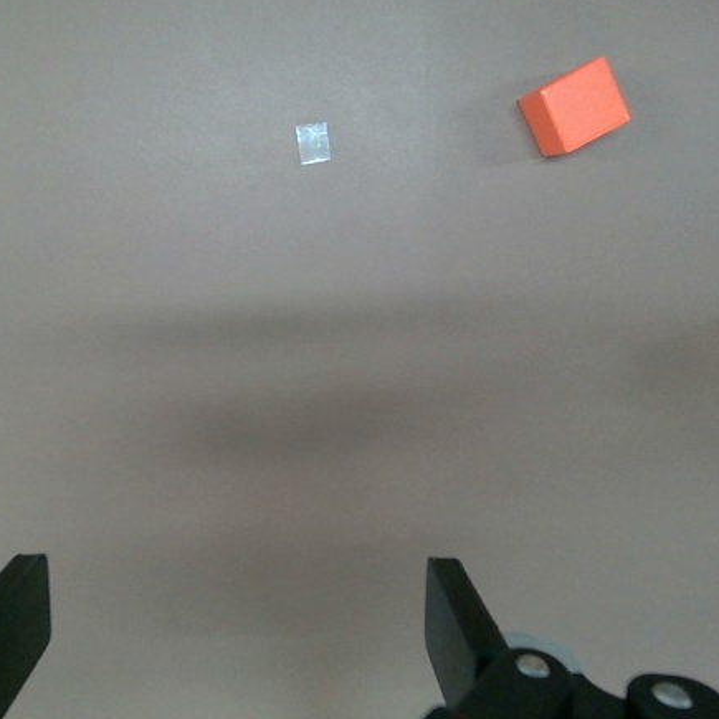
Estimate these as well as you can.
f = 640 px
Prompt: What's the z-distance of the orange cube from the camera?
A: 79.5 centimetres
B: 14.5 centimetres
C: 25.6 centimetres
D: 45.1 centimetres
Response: D

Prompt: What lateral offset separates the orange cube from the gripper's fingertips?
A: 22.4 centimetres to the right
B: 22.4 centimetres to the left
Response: A

